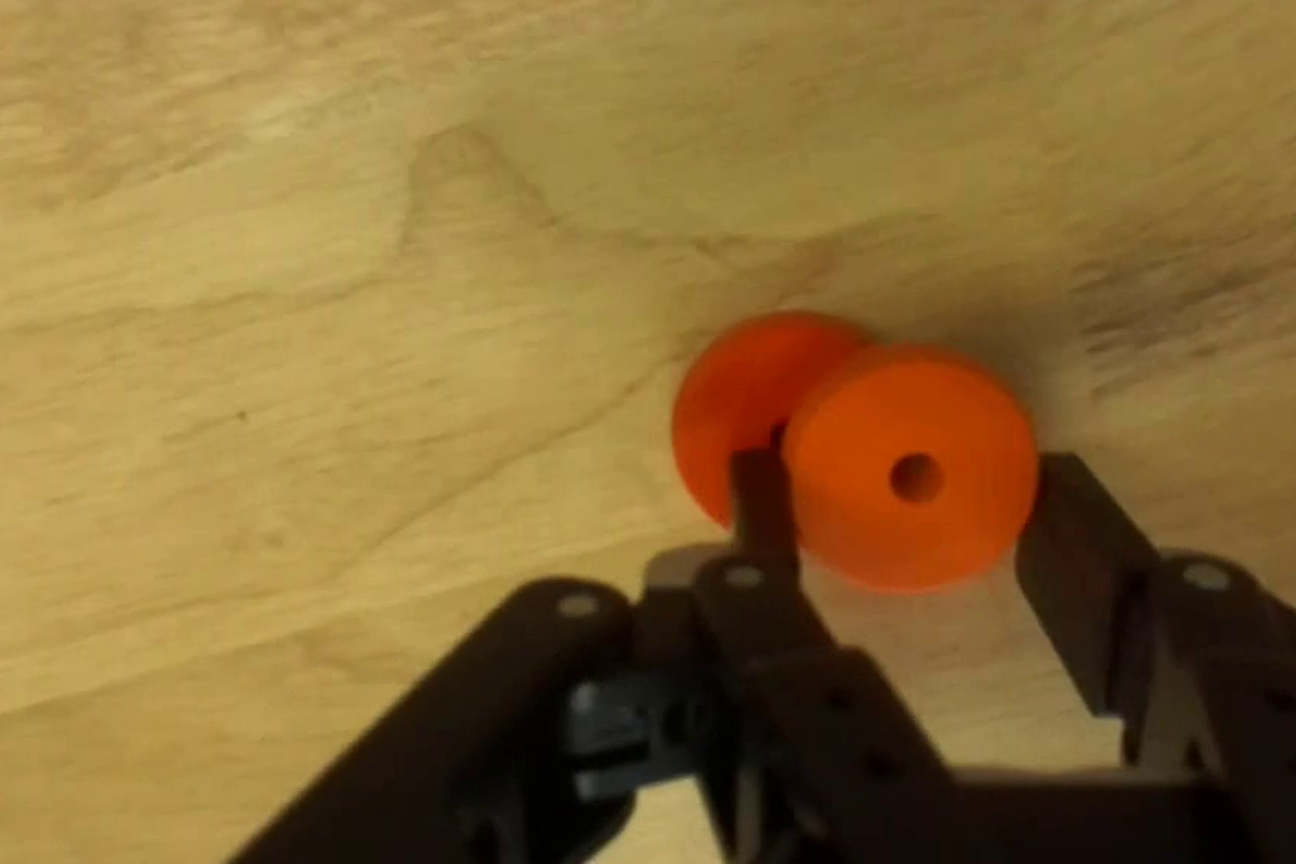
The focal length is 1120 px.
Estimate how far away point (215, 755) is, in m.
0.198
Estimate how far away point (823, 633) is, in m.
0.114
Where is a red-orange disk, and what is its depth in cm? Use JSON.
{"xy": [781, 349], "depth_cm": 16.6}
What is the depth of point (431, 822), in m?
0.088
